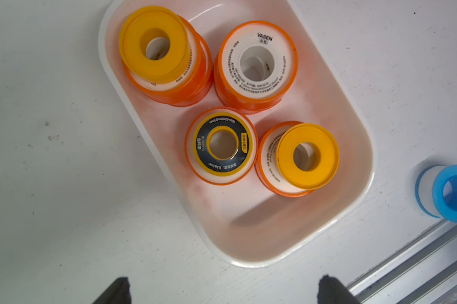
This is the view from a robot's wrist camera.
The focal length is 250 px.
Which way should I push the yellow spool at [152, 28] to get it closer to the orange spool at [257, 56]: left or right, from the camera's view?

right

Which way, left or right, should the view swing so the shot moves off the yellow spool at [152, 28] and onto the orange spool at [257, 56]?

right

